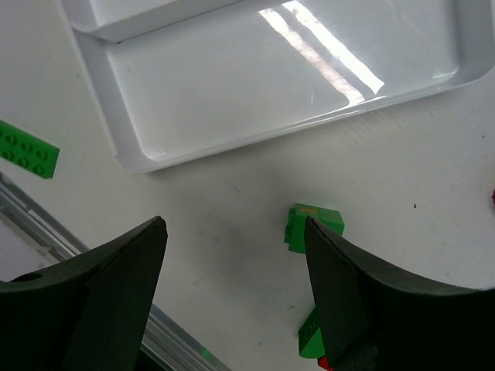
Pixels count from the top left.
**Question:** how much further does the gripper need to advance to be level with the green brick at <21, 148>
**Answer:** 12.1 centimetres

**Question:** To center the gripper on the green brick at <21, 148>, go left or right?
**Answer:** left

